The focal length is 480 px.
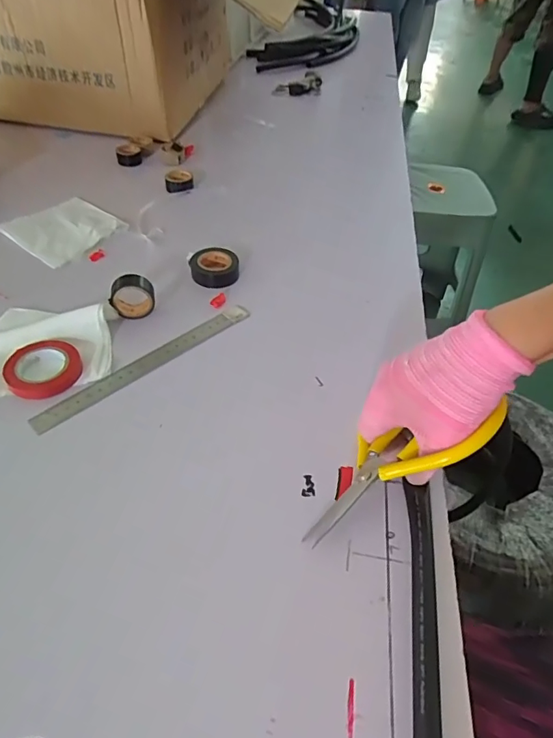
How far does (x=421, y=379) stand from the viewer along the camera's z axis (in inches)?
12.14

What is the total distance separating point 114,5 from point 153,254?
14.57 inches

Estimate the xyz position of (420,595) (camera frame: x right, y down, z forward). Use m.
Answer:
(0.087, 0.137, 0.289)

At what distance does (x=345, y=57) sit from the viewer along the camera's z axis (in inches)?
44.69

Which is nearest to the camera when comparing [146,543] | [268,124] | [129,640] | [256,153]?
[129,640]

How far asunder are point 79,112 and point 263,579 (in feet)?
2.398

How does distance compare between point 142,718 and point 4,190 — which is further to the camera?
point 4,190

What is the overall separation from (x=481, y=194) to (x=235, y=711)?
1.217 meters

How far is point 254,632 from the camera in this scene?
1.642ft

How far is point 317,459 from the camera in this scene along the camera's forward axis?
580mm

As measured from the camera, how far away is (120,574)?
0.518 meters

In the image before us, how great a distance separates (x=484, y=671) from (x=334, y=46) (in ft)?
4.159

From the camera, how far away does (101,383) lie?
1.343ft

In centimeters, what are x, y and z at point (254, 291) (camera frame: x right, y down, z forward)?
(-2.7, -9.2, 56.5)

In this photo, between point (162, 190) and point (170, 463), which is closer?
point (170, 463)

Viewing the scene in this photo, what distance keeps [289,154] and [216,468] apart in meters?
0.501

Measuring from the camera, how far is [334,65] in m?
1.094

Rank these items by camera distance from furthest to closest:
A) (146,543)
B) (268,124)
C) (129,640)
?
(268,124) > (146,543) > (129,640)

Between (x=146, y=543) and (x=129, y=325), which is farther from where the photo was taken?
(x=146, y=543)

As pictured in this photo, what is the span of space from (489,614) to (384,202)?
70.4 centimetres

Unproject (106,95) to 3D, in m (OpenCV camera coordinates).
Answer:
(-0.257, -0.413, 0.722)

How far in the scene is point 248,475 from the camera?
1.914 feet

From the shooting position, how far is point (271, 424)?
0.589 m
